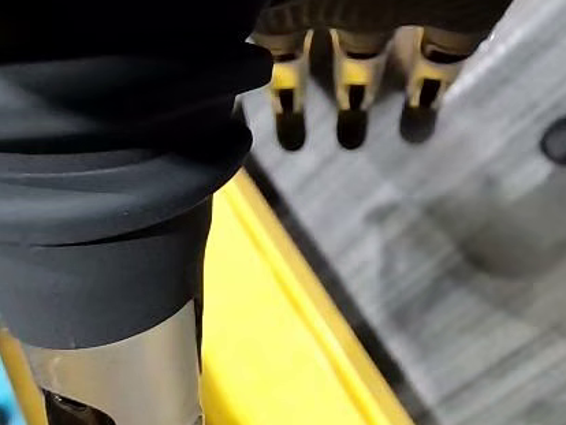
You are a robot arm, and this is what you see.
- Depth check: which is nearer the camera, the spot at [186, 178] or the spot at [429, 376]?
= spot at [186, 178]
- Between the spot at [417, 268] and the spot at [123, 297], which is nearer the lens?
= spot at [123, 297]
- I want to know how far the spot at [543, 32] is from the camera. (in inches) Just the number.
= 18.3
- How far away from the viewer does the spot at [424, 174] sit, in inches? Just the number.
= 21.1
